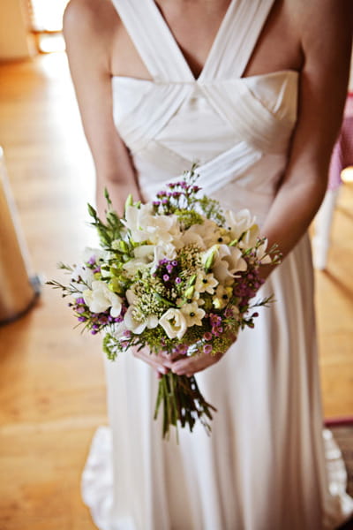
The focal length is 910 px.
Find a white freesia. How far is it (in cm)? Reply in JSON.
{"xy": [150, 224], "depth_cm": 104.2}
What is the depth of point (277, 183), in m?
1.318
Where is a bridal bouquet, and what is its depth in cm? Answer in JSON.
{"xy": [170, 284], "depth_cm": 102.4}
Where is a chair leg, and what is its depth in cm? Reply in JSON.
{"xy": [324, 229], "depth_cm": 226.9}
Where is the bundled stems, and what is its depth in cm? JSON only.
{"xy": [182, 404], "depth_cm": 124.4}
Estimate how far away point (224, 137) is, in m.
1.263
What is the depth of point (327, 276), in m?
2.331
